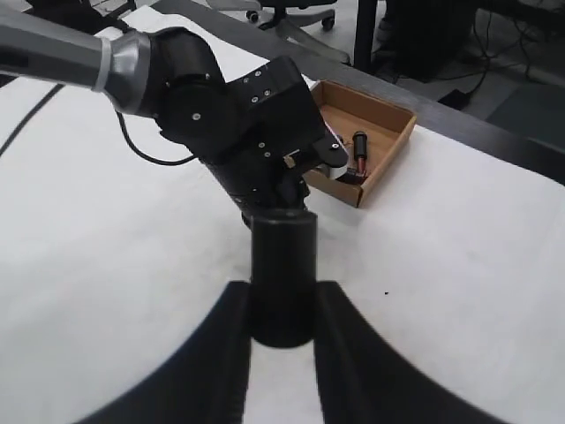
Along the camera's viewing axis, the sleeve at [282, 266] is 112 mm out.
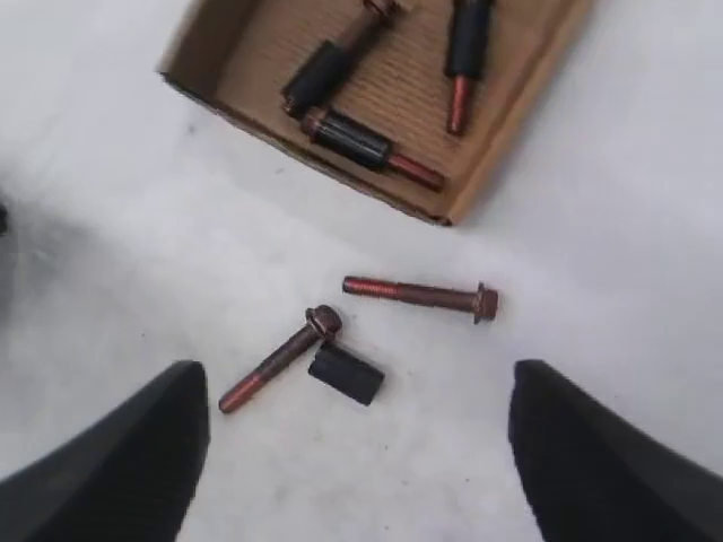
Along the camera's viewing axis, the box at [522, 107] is 242 mm out.
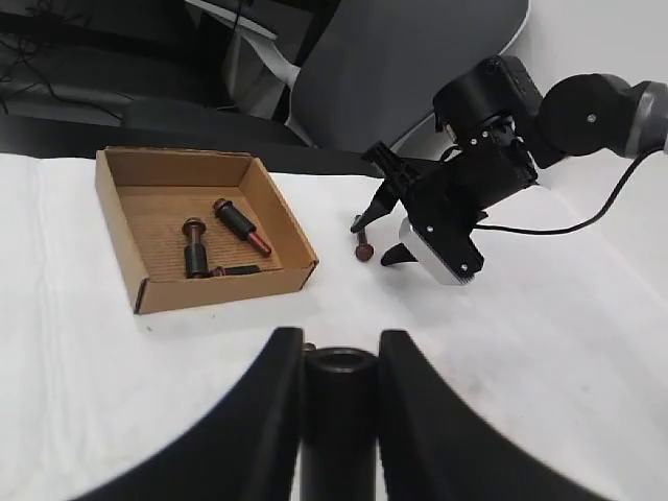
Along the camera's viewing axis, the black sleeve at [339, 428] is 105 mm out.
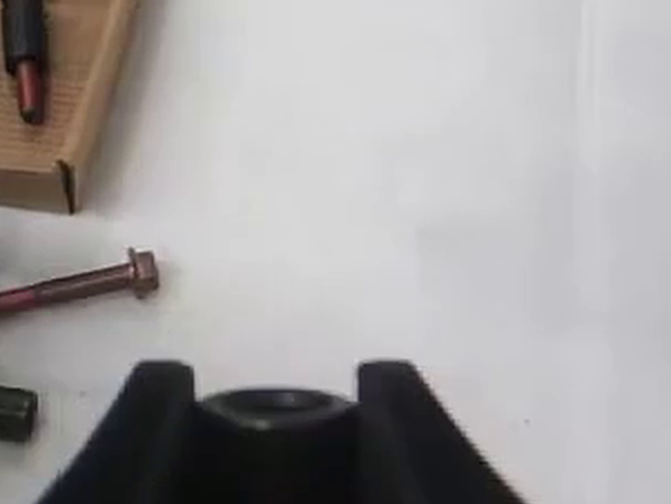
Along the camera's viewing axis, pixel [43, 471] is 396 mm out.
